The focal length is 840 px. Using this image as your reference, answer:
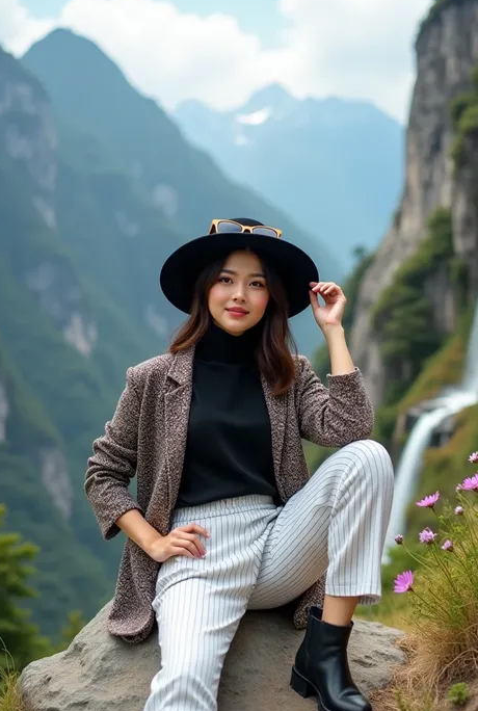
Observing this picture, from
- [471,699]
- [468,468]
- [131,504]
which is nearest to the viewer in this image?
[471,699]

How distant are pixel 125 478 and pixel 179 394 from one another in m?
0.39

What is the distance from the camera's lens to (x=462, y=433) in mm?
18022

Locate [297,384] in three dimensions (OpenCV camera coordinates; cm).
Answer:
(21, 10, 304)

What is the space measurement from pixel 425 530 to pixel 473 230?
2310cm

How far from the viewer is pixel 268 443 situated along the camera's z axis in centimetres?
290

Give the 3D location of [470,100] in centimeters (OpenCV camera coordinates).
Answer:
(716, -790, 2609)

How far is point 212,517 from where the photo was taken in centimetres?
282

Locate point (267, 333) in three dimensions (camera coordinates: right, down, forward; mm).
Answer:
(103, -80, 3027)

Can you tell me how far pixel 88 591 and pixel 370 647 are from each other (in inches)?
2123

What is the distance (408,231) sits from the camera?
34.7 m

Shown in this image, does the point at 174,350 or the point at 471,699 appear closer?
the point at 471,699

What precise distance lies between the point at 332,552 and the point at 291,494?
1.38 ft

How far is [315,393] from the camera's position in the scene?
300 cm

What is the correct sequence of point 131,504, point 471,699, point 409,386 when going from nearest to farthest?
point 471,699 → point 131,504 → point 409,386

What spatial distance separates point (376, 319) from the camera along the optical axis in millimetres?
30706

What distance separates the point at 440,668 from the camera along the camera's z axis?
107 inches

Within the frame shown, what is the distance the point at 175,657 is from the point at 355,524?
664mm

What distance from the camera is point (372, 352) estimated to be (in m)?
31.4

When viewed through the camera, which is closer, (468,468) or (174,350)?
(174,350)

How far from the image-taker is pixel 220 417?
2.85 metres

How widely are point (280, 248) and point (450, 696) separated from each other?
154 cm
